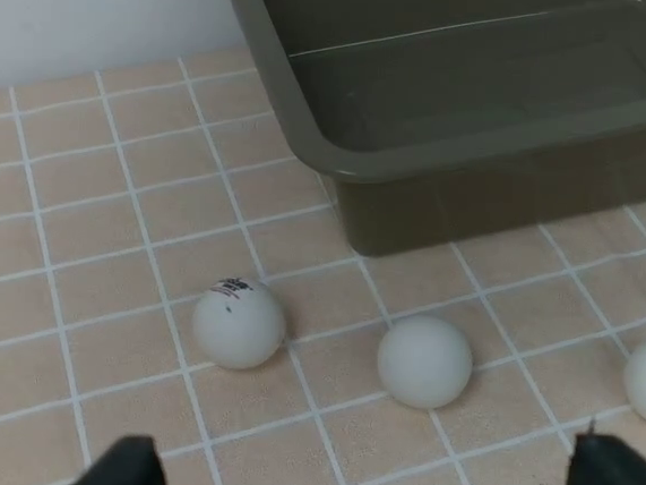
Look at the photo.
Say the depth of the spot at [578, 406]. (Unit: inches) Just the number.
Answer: 17
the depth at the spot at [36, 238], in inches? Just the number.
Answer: 20
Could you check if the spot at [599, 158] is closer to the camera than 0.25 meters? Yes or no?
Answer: No
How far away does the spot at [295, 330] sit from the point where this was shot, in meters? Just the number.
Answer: 0.47
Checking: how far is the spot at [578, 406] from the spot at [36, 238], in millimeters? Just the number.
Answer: 270
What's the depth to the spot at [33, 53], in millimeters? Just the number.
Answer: 586
